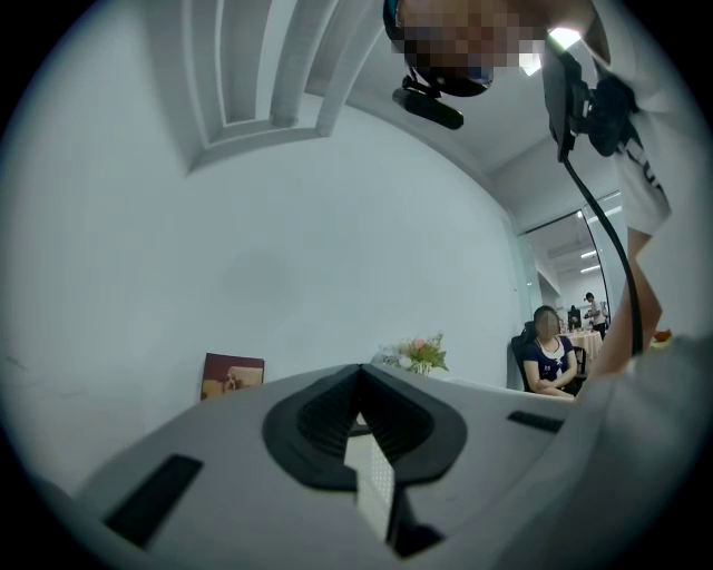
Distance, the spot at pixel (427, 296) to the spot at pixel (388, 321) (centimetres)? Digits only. 22.8
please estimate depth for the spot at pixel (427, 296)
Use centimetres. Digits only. 68.8
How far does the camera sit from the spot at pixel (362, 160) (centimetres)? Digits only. 71.5
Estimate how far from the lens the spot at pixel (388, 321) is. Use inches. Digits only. 23.1
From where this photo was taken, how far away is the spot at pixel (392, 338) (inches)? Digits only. 22.8
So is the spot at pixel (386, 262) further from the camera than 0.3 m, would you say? Yes.
